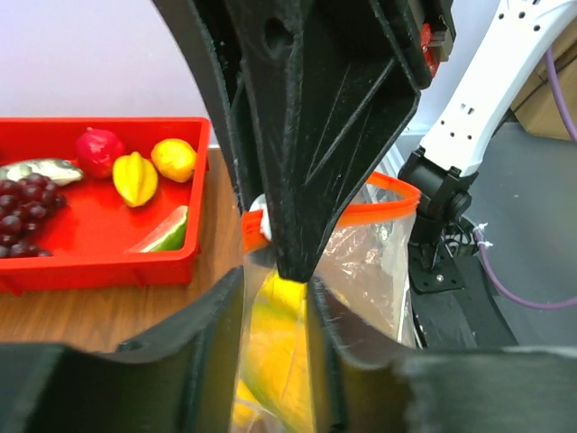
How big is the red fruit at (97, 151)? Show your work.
Actual size ≈ 7.0 cm
Opposite edges: (86, 170), (110, 132)
Apparent size = sqrt((110 - 86)^2 + (170 - 132)^2) = 45 px
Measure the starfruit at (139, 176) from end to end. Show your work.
Actual size ≈ 6.4 cm
Opposite edges: (116, 188), (154, 169)
Apparent size = sqrt((154 - 116)^2 + (188 - 169)^2) = 42 px
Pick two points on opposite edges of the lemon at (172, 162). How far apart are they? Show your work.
Actual size ≈ 6.5 cm
Opposite edges: (166, 177), (182, 140)
Apparent size = sqrt((182 - 166)^2 + (177 - 140)^2) = 40 px
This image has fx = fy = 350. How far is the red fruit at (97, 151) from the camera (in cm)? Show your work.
Depth = focal length * actual size / apparent size = 350 * 7.0 / 45 = 54.4 cm
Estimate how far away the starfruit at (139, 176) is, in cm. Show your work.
Depth = focal length * actual size / apparent size = 350 * 6.4 / 42 = 53.3 cm
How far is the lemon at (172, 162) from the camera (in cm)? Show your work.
Depth = focal length * actual size / apparent size = 350 * 6.5 / 40 = 56.9 cm
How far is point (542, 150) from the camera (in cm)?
70.1
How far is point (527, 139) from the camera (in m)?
0.726
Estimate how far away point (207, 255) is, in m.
0.487
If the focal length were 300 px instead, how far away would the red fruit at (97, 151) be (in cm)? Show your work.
Depth = focal length * actual size / apparent size = 300 * 7.0 / 45 = 46.7 cm
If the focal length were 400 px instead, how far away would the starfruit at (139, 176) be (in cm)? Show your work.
Depth = focal length * actual size / apparent size = 400 * 6.4 / 42 = 61.0 cm
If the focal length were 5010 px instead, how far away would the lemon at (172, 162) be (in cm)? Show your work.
Depth = focal length * actual size / apparent size = 5010 * 6.5 / 40 = 814.1 cm
